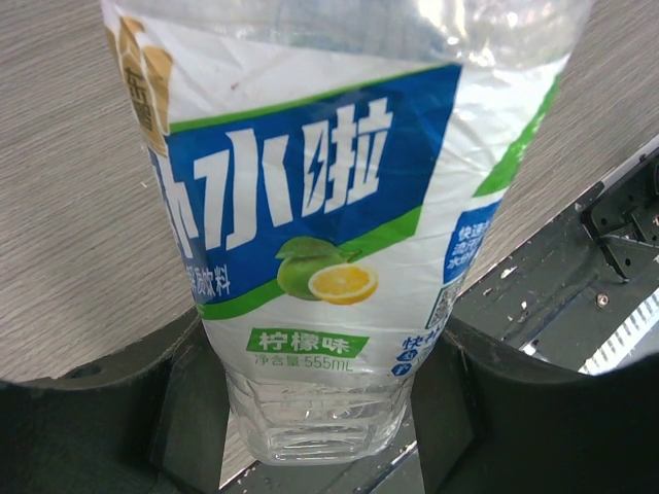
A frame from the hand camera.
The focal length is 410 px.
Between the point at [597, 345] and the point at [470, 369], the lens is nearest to the point at [470, 369].
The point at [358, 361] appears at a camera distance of nine centimetres.
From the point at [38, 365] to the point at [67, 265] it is five centimetres.
